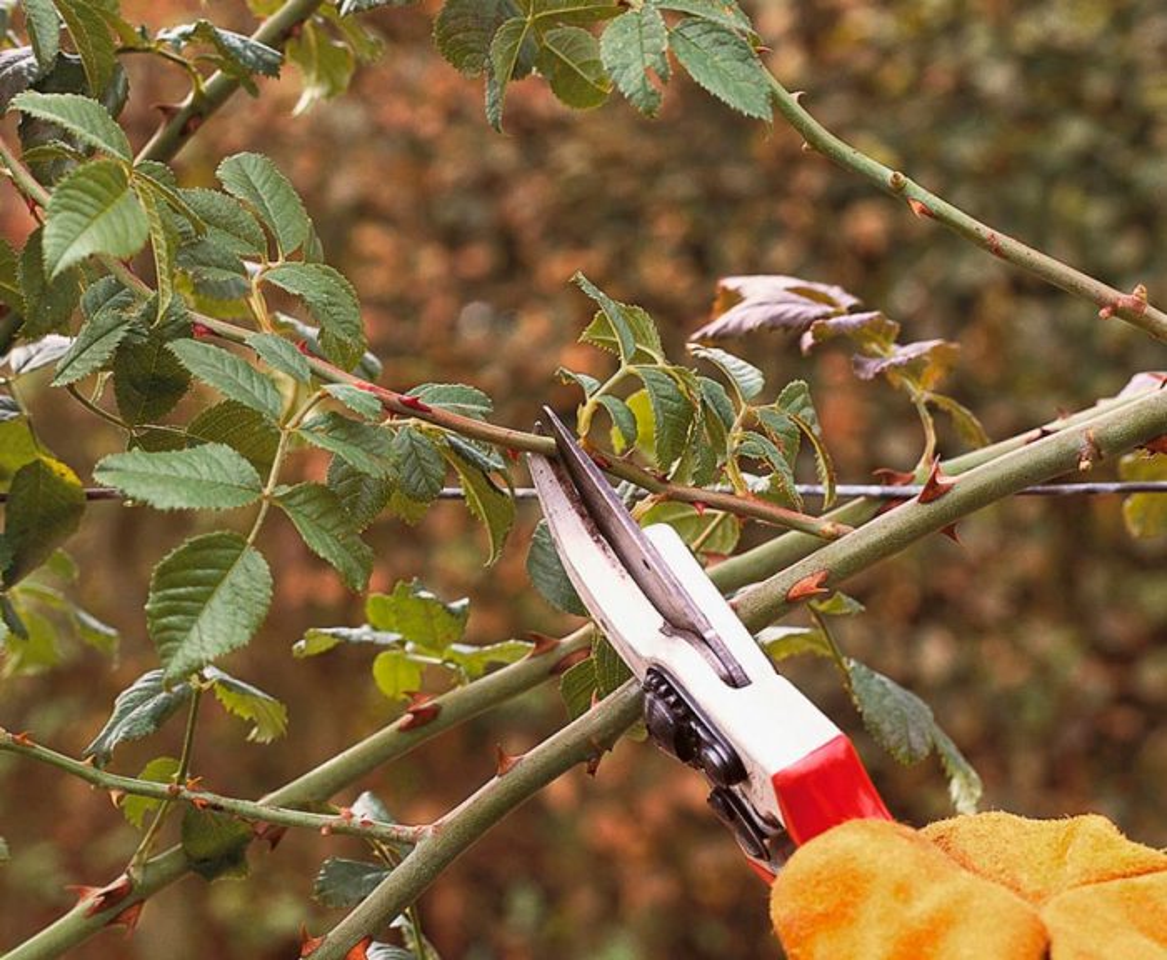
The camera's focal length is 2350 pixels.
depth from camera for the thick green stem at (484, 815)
The camera is 52.8 centimeters from the thick green stem at (484, 815).
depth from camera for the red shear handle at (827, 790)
The camera is 47.3 centimeters from the red shear handle at (827, 790).
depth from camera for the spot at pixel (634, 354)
The camera is 55.1 centimeters from the spot at pixel (634, 354).
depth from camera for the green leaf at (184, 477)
The camera is 47.6 centimeters from the green leaf at (184, 477).
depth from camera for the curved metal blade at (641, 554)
The camera is 51.4 centimeters from the curved metal blade at (641, 554).
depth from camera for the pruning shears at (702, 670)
The camera is 49.6 centimeters from the pruning shears at (702, 670).
